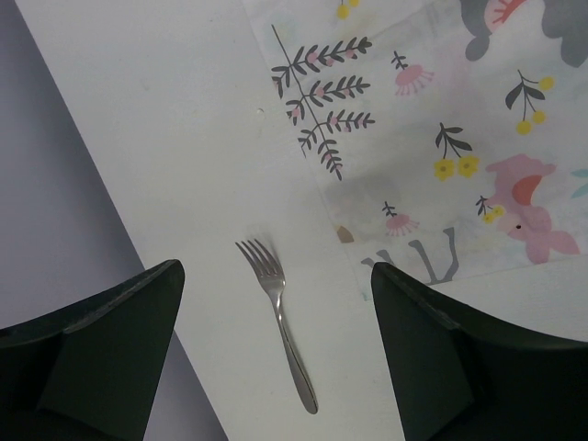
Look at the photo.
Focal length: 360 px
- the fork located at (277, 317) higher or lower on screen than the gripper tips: lower
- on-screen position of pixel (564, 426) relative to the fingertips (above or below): below
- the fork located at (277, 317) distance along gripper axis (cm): 6.4
